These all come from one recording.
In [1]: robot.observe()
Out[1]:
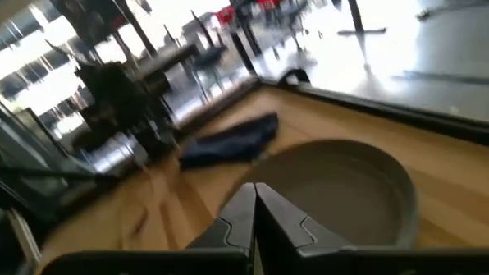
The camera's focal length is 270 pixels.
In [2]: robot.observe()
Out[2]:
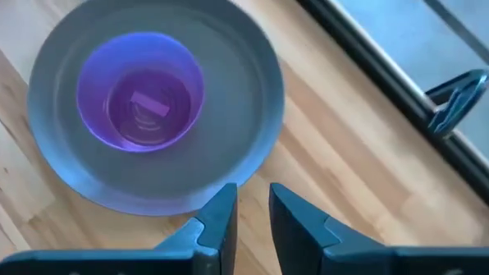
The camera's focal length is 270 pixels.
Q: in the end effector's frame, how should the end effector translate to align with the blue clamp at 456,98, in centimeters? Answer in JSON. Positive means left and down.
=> {"left_cm": -25.2, "down_cm": -0.3}
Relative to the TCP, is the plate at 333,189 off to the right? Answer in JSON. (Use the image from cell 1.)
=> {"estimate": true}
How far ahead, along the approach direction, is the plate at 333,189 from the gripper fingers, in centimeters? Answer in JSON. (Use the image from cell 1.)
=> {"estimate_cm": 23.1}
